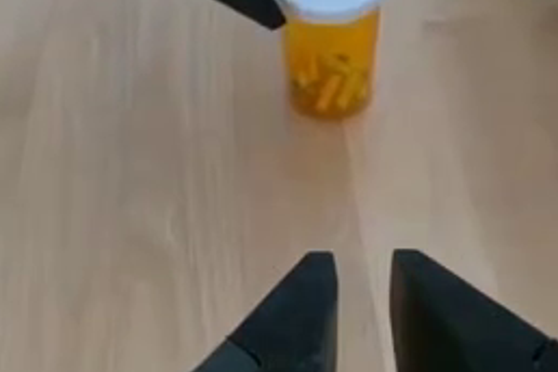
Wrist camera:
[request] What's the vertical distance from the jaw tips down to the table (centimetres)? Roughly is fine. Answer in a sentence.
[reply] The drop is 14 cm.
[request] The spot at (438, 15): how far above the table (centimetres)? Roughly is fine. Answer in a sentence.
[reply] Its height is 0 cm.
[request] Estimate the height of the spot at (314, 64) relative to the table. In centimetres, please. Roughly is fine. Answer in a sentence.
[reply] It's 3 cm up.
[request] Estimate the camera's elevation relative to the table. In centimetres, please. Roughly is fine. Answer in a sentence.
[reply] The camera is at 24 cm.
